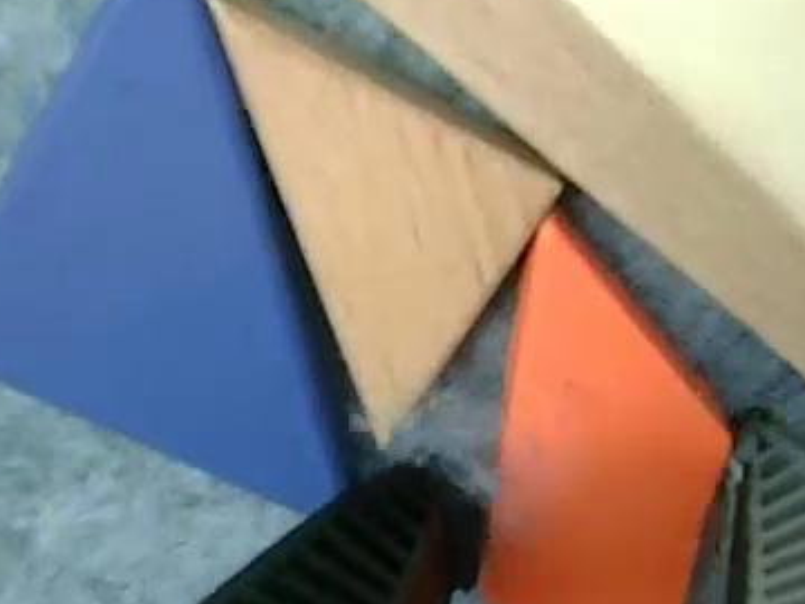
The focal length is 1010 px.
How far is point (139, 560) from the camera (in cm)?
12.0
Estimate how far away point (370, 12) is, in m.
0.090
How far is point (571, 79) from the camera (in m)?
0.089
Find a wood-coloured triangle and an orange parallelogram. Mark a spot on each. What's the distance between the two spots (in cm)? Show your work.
Wood-coloured triangle: pixel (383, 211), depth ≈ 9.3 cm
Orange parallelogram: pixel (593, 502), depth ≈ 11.0 cm
Difference across the image ≈ 3.7 cm
Depth difference = 11.0 - 9.3 = 1.7 cm
Straight-line distance = sqrt(difference across the image^2 + depth difference^2) = sqrt(3.7^2 + 1.7^2) = 4.1 cm
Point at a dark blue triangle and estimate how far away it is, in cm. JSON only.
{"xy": [137, 267], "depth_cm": 9.2}
